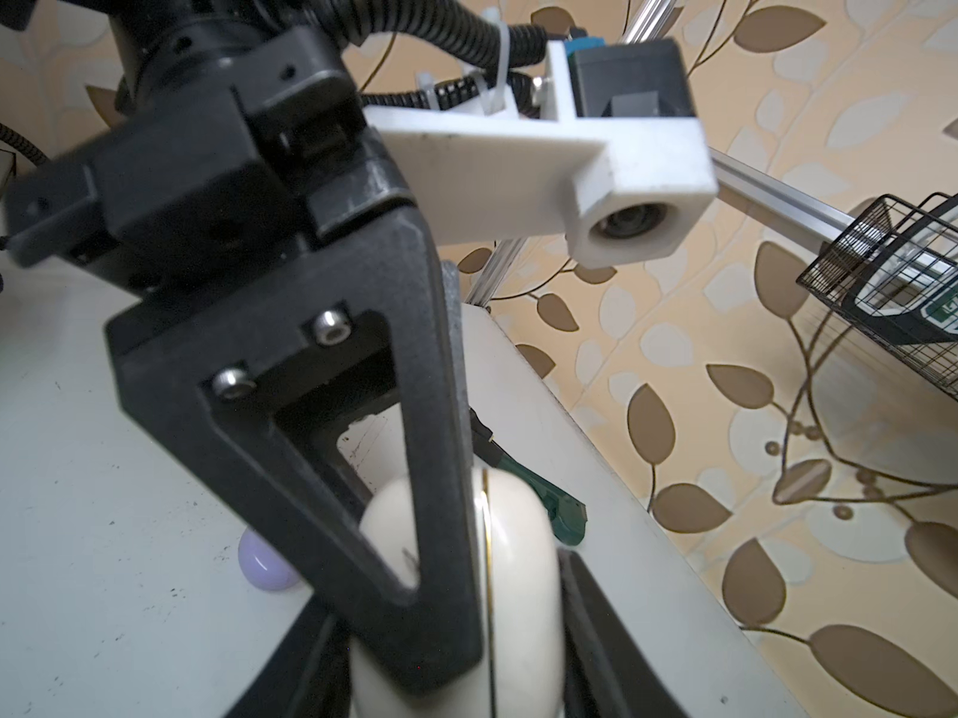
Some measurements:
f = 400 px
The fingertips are 20.8 centimetres off the table.
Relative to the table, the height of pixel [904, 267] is 38.2 centimetres.
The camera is 28.7 centimetres above the table.
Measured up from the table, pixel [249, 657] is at 0.0 centimetres.
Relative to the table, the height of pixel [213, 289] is 23.6 centimetres.
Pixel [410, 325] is 25.3 centimetres above the table.
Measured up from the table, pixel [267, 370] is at 23.2 centimetres.
